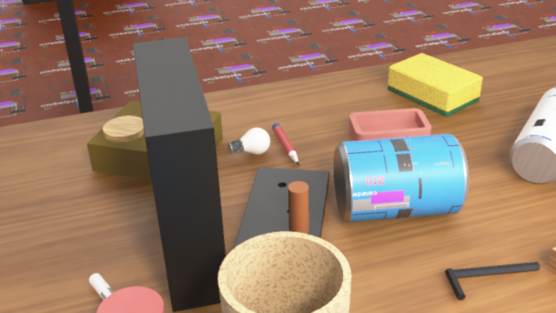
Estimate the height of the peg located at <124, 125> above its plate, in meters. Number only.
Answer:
0.007
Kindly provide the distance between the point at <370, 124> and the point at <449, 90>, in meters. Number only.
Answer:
0.101
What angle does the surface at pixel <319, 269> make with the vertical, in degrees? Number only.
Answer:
2
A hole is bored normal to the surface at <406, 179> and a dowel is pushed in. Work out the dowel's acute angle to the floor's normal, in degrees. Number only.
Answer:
58
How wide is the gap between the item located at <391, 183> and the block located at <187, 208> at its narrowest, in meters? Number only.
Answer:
0.115
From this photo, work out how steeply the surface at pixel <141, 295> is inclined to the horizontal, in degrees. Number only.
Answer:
0
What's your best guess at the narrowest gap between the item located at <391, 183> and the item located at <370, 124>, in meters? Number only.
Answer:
0.072
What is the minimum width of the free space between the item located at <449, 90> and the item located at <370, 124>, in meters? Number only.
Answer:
0.038
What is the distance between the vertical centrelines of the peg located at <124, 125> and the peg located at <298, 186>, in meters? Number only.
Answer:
0.229
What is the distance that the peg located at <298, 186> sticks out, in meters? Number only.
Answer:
0.048
